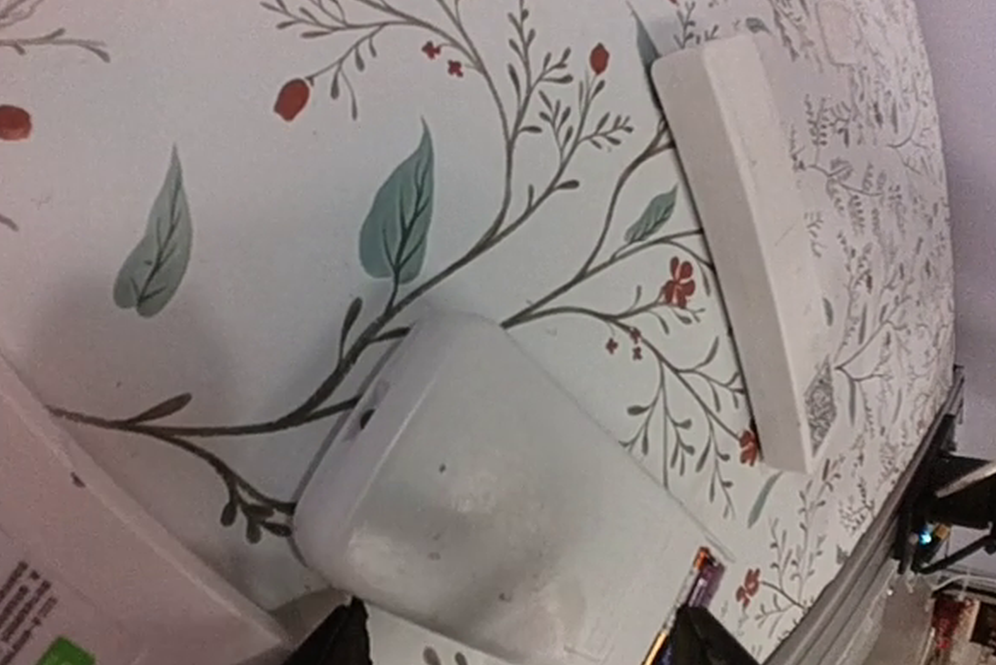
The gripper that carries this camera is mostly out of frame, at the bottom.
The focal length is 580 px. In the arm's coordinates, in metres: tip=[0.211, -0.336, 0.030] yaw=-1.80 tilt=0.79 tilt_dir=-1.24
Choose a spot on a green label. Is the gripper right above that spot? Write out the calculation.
Green label: at (65, 664)
Where the gripper would land: (483, 612)
Error right in the image ≈ -0.073 m
Error up in the image ≈ 0.009 m, ignoring height (the point only appears below the landing spot because of the viewpoint)
Image right, in the arm's axes = (cos(yaw), sin(yaw)) = (cos(-1.80), sin(-1.80)) = (-0.227, -0.974)
Image up, in the arm's axes = (-sin(yaw), cos(yaw)) = (0.974, -0.227)
Move = error right · image right + error up · image up = -0.073 · (-0.227, -0.974) + 0.009 · (0.974, -0.227) = (0.025, 0.069) m
Goal = tip + move = (0.211, -0.336) + (0.025, 0.069) = (0.236, -0.267) m
Distance to move = √(0.025² + 0.069²) = 0.073 m
Lined up (within 0.02 m)? 0.073 ≥ 0.02, so no
